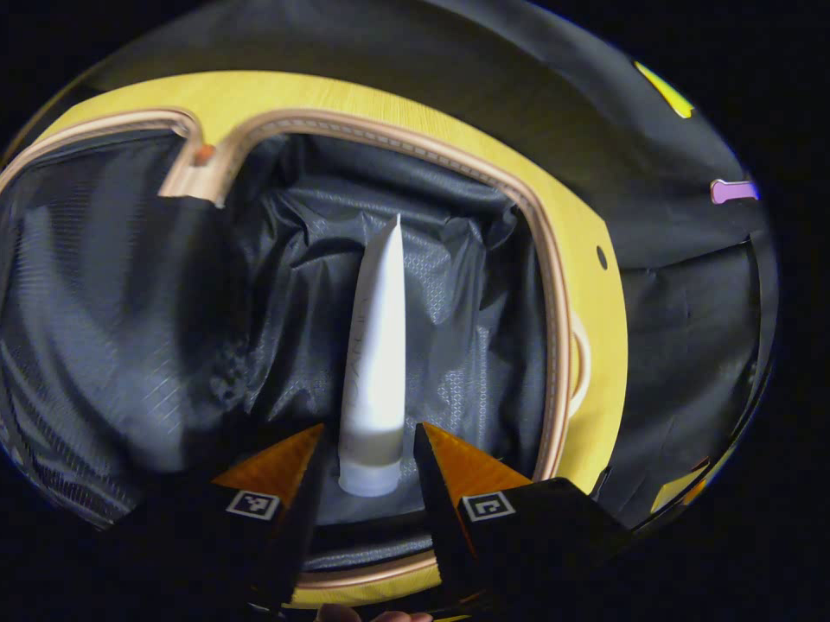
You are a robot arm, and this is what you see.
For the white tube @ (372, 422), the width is 1.1 inches.
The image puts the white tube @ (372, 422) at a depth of 4.8 inches.
